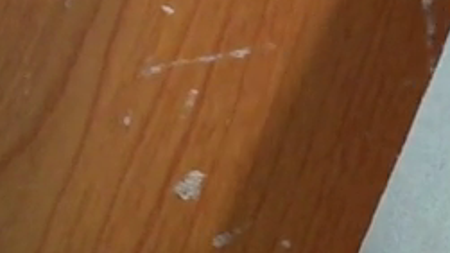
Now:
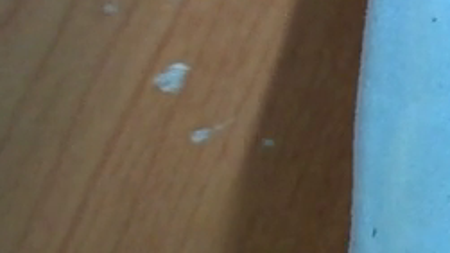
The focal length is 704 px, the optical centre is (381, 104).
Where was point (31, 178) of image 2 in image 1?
out of view
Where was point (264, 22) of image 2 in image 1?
[274, 125]
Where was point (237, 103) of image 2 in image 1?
[254, 206]
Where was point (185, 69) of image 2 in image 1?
[201, 176]
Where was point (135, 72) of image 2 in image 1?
[155, 182]
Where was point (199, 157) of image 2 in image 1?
out of view
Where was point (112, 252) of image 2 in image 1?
out of view
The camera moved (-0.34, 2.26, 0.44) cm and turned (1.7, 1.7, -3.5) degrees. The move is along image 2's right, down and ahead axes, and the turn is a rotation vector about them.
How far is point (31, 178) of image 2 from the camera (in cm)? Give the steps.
Same point in image 1: out of view, so can't triangulate
Depth ≈ 12.8 cm
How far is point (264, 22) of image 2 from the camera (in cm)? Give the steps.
Same point in image 1: (274, 125)
Lens distortion: small
Without the rotation = (274, 125) rotated by (-1.7, -1.7, 3.5) degrees = (251, 139)
Shift in y = 139 - 22 = 117 px
Pixels from centre = 139 - 104 = 35 px
Depth = (focal length × move down - pixels from centre × move ahead) / shift = (704 × 2.26 - 35 × 0.44) / 117 = (1591.04 - 15.4) / 117 = 1575.64 / 117 = 13.5 cm
